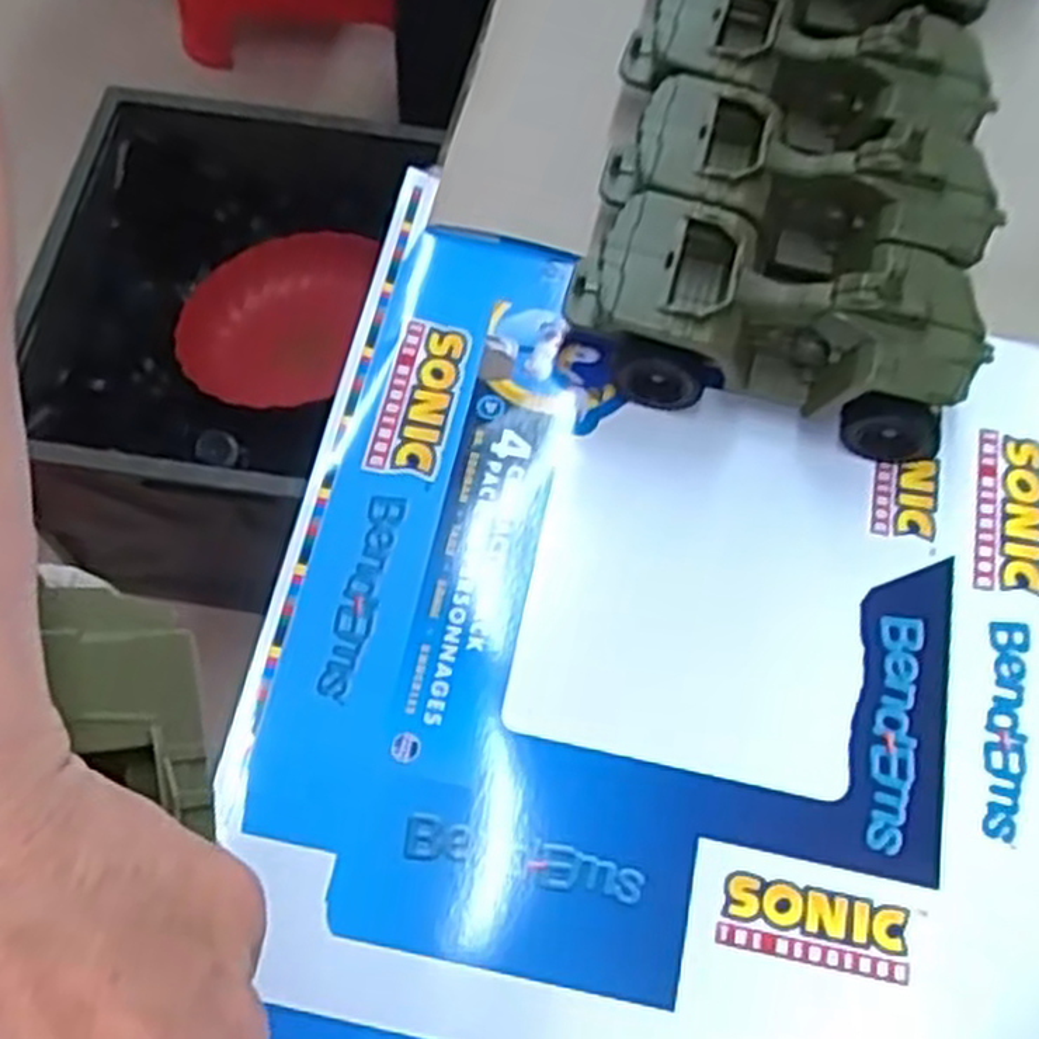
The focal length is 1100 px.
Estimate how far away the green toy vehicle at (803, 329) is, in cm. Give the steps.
Edge pixels: (563, 315), (988, 340)
Real size ≈ 20.5 cm
Apparent size = √((988 − 563)² + (340 − 315)²) = 426 px
Distance = focal length × real size ÷ apparent size = 1100 × 20.5 ÷ 426 = 52.9 cm
